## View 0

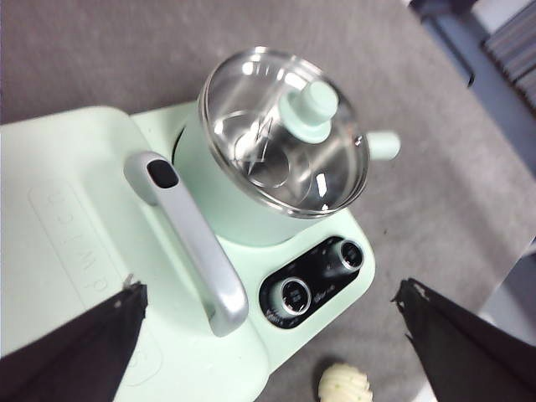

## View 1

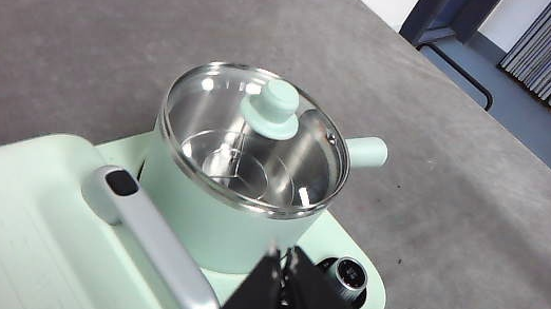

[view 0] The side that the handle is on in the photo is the left.
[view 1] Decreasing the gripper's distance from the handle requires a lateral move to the right.
